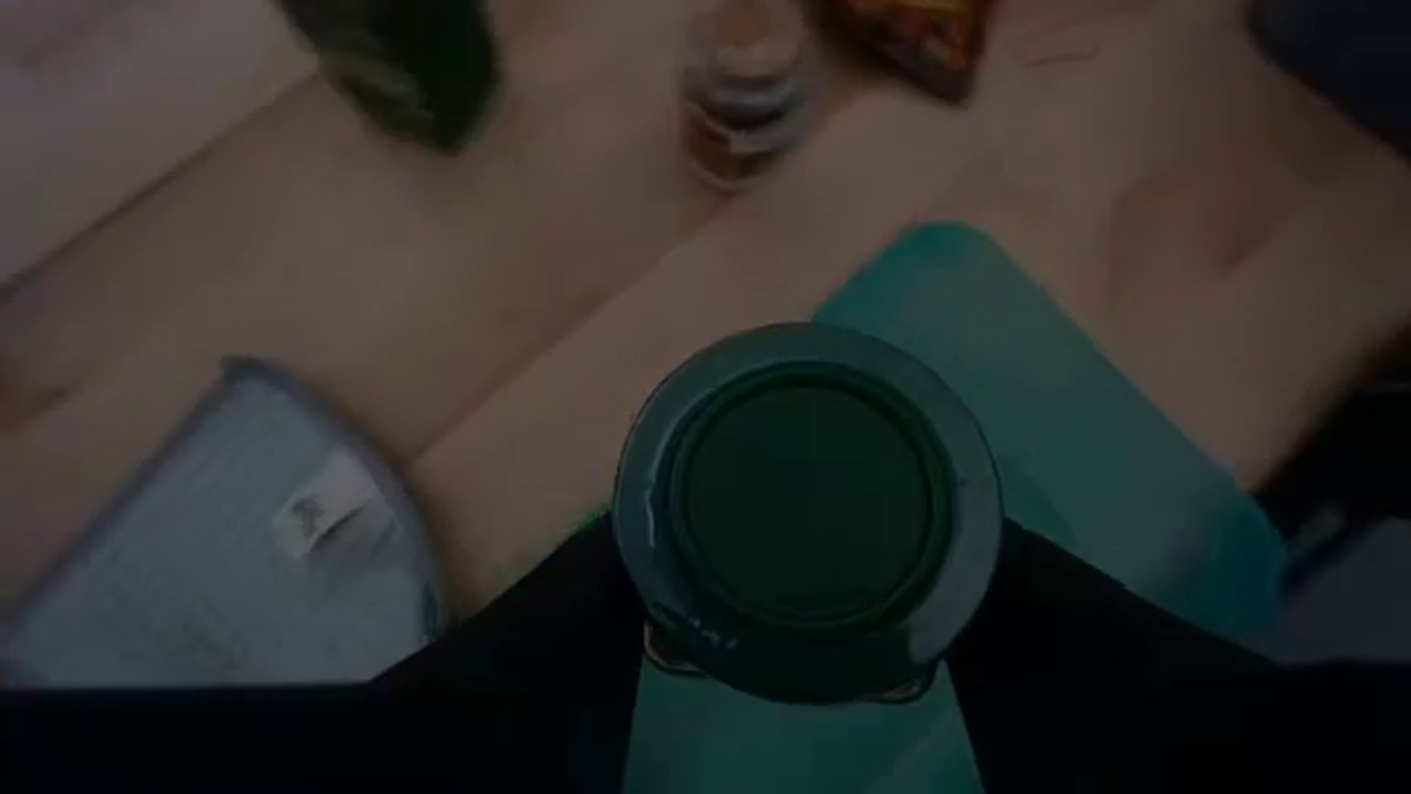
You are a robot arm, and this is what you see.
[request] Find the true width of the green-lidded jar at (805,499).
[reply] The estimated width of the green-lidded jar at (805,499) is 40 millimetres.
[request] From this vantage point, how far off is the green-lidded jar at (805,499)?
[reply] Along the camera's viewing axis, the green-lidded jar at (805,499) is 76 millimetres out.
